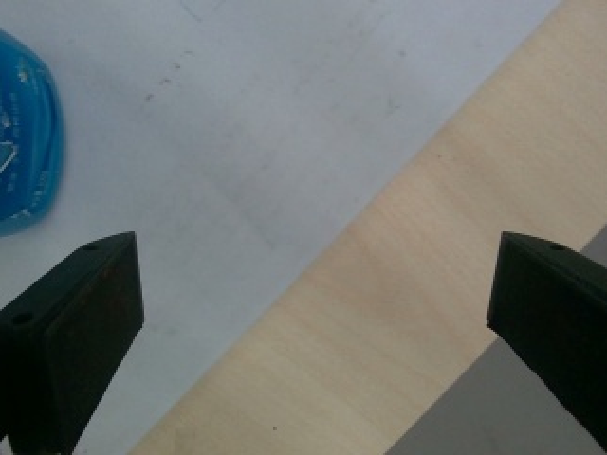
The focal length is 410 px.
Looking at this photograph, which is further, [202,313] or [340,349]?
[340,349]

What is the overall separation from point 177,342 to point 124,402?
0.143ft

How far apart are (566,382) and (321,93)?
0.165 meters

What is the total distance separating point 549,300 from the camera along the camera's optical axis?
0.083 m

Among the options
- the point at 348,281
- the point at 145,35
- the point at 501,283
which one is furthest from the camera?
the point at 348,281

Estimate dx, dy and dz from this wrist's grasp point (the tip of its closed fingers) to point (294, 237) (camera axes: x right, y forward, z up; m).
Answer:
(-0.006, 0.101, 0.001)

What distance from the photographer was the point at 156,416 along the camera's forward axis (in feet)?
0.705

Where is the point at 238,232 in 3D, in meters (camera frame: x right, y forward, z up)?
(-0.034, 0.210, -0.002)

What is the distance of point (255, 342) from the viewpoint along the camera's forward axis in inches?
9.22

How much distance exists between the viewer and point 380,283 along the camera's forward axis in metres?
0.240

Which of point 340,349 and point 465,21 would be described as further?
point 340,349

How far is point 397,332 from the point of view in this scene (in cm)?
24.4

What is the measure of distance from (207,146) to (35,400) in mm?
160

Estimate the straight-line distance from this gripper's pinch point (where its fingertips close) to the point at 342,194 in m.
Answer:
0.106

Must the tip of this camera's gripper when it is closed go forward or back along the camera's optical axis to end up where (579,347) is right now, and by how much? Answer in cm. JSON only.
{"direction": "back", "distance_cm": 3.7}

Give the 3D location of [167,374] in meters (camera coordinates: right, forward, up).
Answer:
(-0.072, 0.213, -0.078)

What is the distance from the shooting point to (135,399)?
0.213 metres

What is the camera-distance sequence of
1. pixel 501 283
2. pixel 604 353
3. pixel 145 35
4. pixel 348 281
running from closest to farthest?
pixel 604 353 < pixel 501 283 < pixel 145 35 < pixel 348 281

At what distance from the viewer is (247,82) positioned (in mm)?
204

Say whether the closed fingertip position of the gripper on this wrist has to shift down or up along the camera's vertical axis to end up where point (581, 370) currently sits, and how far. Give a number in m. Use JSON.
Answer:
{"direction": "down", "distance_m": 0.019}

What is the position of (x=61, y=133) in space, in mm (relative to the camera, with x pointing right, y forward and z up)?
(-117, 192, 45)

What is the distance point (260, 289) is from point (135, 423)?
99mm

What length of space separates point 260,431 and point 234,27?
222mm

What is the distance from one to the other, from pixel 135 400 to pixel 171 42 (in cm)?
18.5

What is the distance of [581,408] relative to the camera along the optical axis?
77 millimetres

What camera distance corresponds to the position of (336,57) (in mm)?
207

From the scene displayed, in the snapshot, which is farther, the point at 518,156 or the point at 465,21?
the point at 518,156
